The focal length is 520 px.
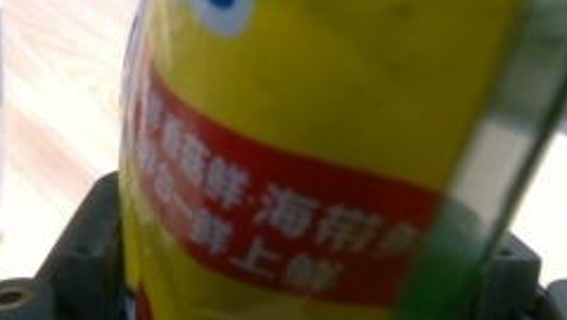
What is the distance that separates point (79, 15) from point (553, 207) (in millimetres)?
390

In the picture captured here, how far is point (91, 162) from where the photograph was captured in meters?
0.263

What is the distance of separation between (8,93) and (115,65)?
85mm

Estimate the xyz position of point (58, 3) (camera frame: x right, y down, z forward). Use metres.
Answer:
(-0.183, -0.128, 0.402)

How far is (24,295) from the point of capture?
64 mm

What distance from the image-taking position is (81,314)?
68mm

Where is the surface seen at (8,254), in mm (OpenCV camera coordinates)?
(-112, 39, 198)

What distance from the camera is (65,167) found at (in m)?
0.252

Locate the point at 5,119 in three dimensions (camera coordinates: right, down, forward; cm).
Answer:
(-15.1, -2.2, 26.5)

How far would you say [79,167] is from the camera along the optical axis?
0.841 feet

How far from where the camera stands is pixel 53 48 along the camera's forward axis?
343 mm

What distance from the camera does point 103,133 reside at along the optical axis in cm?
28.5

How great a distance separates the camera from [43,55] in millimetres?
332

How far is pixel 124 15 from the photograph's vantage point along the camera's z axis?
42.5cm
